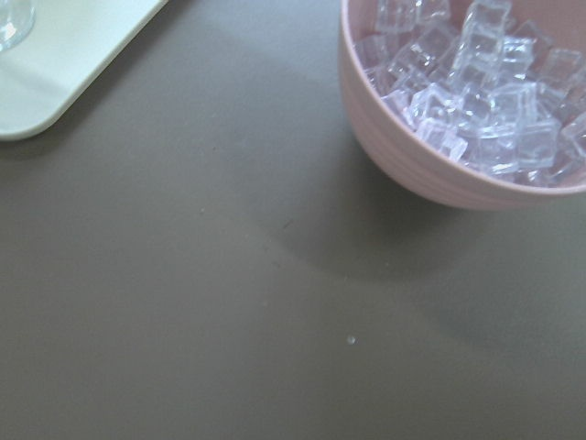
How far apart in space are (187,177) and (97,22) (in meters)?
0.133

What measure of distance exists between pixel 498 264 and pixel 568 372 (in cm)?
8.1

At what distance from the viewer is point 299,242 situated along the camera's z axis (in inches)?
10.86

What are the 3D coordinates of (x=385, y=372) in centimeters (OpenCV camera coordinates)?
(5.6, 9.2, 26.0)

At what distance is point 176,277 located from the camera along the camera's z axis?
25.7 cm

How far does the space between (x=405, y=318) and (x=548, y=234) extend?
0.426ft

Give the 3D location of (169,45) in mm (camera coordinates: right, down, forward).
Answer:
(-89, -127, 305)

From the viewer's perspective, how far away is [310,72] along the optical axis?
0.318m

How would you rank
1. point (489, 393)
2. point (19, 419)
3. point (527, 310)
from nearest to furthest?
1. point (19, 419)
2. point (489, 393)
3. point (527, 310)

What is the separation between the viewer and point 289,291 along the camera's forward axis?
0.265 metres

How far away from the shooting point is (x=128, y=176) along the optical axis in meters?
0.271

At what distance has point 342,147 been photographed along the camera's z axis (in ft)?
0.993

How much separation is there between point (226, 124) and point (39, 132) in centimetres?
11.8

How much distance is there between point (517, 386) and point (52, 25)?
15.47 inches

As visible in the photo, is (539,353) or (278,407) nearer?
(278,407)

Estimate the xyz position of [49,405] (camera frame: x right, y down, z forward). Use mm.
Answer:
(-130, 97, 226)

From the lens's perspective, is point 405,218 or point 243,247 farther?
point 405,218

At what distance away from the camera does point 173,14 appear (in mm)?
314

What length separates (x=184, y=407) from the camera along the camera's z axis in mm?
236

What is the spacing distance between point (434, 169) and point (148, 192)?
0.172 m

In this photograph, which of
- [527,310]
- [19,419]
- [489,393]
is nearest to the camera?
[19,419]

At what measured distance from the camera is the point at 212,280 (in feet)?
0.852
